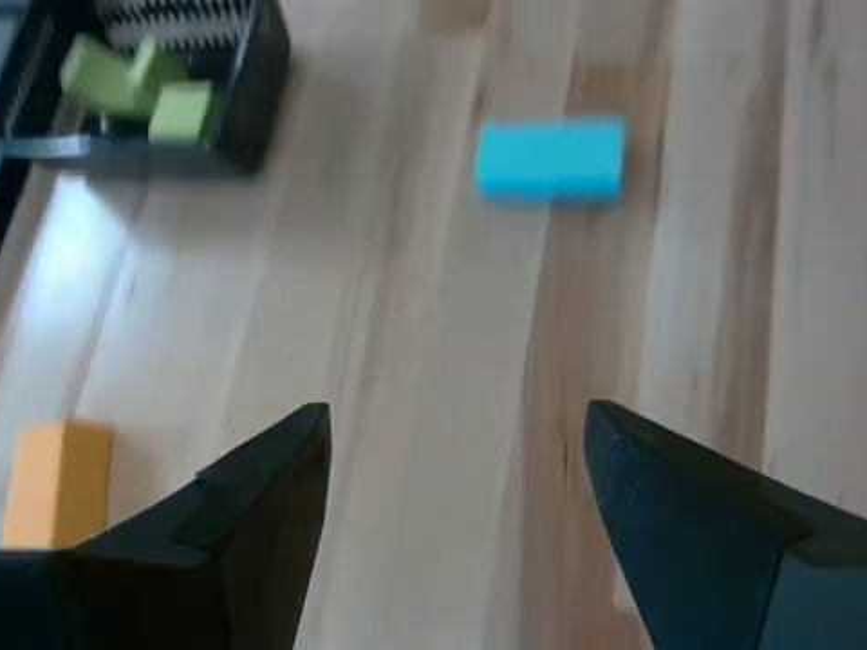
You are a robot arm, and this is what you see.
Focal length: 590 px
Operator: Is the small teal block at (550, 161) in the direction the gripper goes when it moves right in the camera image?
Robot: Yes.
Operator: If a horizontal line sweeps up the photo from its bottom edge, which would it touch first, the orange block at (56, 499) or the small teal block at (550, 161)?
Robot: The orange block.
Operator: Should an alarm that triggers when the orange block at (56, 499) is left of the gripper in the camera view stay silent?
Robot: No.
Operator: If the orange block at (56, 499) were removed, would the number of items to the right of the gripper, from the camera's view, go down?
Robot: No.
